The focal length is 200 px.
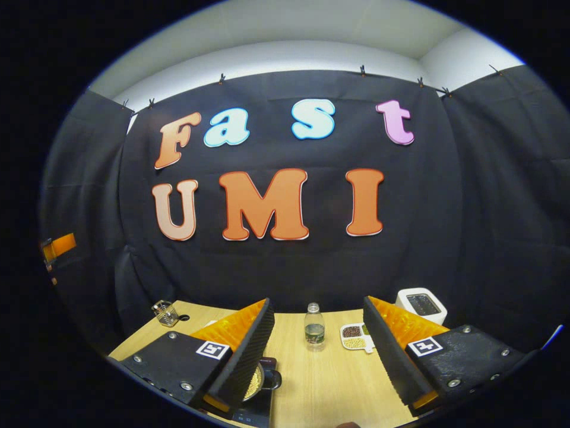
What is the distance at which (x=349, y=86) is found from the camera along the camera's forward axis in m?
0.691

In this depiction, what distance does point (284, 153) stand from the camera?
0.720 metres

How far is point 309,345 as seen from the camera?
443mm

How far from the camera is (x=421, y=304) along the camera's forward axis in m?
0.391

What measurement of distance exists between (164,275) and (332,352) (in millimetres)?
924

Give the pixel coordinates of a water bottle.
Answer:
(314,327)

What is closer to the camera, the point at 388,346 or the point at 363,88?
the point at 388,346

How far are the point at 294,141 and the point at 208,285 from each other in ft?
2.680

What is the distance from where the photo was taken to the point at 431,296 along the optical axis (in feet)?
1.359

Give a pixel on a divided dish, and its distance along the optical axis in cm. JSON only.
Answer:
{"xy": [357, 337], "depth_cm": 47.4}

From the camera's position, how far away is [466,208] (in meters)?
0.605

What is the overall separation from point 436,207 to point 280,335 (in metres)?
0.922

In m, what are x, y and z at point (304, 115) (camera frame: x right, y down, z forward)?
(0.067, -0.471, 0.705)

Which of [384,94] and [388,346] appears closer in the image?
[388,346]

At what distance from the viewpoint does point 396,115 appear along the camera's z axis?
699mm

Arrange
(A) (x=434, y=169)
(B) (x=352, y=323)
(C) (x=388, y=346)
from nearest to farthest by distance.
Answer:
(C) (x=388, y=346)
(B) (x=352, y=323)
(A) (x=434, y=169)

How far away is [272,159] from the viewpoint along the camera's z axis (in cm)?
72.3

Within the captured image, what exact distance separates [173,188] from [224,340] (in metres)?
0.870

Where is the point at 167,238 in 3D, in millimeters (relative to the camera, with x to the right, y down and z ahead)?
(-584, 126, 804)
